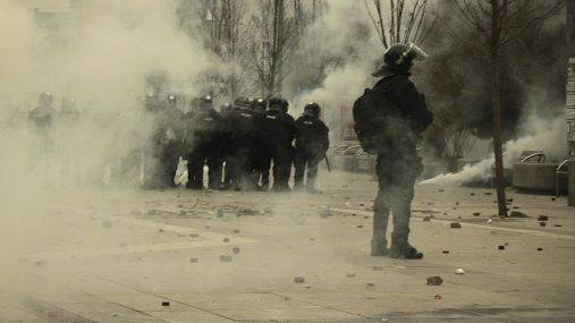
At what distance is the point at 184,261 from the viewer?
15816 millimetres

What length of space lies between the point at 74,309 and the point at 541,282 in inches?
196

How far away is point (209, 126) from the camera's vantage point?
3354 cm

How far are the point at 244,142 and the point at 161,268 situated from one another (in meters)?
19.3

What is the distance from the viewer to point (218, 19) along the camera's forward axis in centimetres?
5046

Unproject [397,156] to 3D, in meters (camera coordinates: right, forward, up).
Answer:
(1.29, 16.85, 0.05)

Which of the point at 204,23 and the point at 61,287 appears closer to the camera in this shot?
the point at 61,287

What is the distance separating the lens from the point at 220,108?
34.6 metres

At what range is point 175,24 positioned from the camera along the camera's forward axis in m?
25.4

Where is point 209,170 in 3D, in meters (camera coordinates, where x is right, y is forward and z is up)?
(-1.89, 34.53, -0.22)

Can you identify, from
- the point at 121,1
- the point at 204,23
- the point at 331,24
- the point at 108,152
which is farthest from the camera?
the point at 331,24

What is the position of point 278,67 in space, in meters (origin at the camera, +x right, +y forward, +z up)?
(-0.32, 50.27, 3.30)

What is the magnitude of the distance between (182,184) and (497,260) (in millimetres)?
20762

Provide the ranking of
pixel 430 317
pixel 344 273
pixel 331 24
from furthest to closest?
pixel 331 24, pixel 344 273, pixel 430 317

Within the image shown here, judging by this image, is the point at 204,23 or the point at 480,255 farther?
the point at 204,23

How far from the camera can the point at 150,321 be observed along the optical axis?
11.1 meters

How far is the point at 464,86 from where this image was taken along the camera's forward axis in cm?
4302

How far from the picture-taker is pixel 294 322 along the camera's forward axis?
1122cm

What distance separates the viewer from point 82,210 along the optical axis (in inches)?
927

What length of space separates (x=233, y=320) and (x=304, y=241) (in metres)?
7.40

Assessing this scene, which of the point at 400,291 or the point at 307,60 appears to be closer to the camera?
the point at 400,291

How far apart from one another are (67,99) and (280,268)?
10.4 metres

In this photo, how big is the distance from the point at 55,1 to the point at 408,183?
499cm
